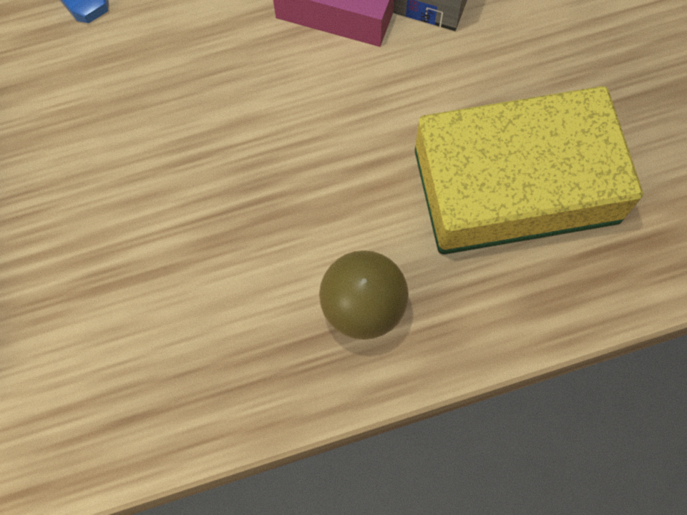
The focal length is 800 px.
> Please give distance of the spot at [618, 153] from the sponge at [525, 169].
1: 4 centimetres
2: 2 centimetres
1
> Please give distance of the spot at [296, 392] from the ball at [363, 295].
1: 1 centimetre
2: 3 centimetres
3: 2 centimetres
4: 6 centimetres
4
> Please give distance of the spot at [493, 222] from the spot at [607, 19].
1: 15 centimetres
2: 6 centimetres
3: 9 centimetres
1
